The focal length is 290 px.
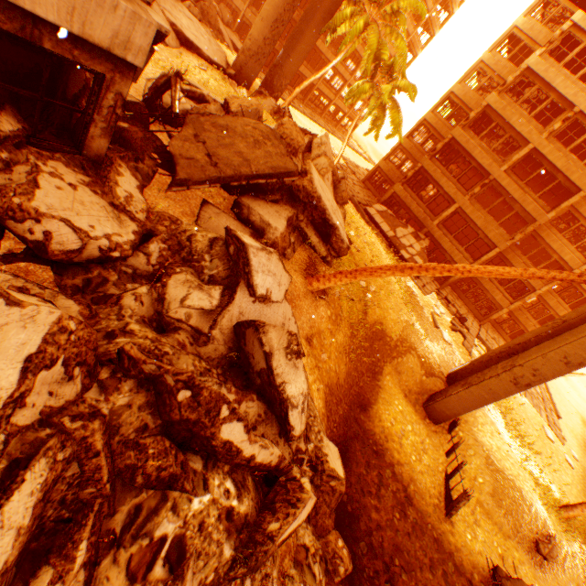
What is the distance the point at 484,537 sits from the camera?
12.3 metres

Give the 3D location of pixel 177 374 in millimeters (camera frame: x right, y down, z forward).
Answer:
(-1346, 952, 3404)

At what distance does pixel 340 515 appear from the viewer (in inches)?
310

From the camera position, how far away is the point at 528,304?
4659 centimetres

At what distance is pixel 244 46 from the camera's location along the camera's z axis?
18734 mm

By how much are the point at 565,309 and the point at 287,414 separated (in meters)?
37.0

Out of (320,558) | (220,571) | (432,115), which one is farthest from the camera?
(432,115)

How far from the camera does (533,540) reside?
13.5 meters

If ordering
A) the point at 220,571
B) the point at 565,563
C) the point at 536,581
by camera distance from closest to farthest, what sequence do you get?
the point at 220,571 → the point at 536,581 → the point at 565,563

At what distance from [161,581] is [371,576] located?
7.07 metres

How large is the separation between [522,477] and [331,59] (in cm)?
4464

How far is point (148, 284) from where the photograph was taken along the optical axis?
512 centimetres

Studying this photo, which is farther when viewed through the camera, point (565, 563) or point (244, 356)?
point (565, 563)

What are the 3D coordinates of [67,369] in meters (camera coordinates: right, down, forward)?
(-2.38, 0.81, 3.09)

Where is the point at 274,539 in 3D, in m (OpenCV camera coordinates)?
(-0.23, 3.01, 3.57)

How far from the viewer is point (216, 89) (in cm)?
1463

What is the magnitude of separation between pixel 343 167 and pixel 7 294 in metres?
33.9

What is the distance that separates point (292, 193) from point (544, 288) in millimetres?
27981

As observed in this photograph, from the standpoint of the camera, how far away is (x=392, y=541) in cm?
877

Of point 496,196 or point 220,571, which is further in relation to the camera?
point 496,196

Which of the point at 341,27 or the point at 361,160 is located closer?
the point at 341,27

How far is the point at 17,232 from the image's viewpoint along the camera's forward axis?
3.97m

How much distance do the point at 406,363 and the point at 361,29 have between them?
2121 cm
